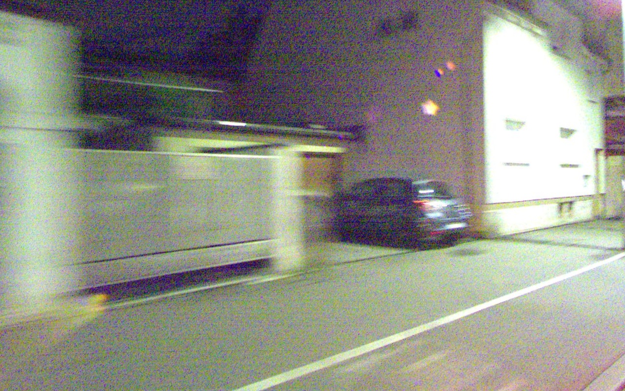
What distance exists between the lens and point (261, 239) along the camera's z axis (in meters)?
7.81

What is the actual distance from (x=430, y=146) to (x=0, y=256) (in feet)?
35.2

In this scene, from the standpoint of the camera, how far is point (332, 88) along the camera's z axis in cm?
1545

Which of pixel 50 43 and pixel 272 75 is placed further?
pixel 272 75

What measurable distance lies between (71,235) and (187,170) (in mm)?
1674

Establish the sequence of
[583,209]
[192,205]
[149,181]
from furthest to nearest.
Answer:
[583,209] → [192,205] → [149,181]

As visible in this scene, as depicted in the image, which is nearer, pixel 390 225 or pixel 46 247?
pixel 46 247

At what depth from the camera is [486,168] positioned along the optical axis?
477 inches

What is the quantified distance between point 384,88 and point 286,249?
7987 millimetres

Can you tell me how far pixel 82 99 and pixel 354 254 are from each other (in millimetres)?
5781

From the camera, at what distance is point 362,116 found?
14.7 meters

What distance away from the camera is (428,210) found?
10290 mm

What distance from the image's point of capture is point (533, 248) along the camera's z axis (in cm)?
1018

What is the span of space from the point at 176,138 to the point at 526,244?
7964mm

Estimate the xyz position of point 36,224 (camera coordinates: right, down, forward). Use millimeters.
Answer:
(-2795, 282, 4671)

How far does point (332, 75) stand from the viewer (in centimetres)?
1544

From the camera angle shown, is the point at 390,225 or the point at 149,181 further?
the point at 390,225

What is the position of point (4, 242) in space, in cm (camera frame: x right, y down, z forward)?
(-310, 46, 461)

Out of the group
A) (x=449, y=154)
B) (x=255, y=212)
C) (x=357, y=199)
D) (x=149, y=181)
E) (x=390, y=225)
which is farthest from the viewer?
(x=449, y=154)

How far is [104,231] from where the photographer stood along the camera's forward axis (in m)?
5.26

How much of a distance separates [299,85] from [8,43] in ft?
41.1

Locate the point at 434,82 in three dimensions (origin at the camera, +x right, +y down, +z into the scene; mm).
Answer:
(3197, -2860, 12948)

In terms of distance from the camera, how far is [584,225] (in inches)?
585
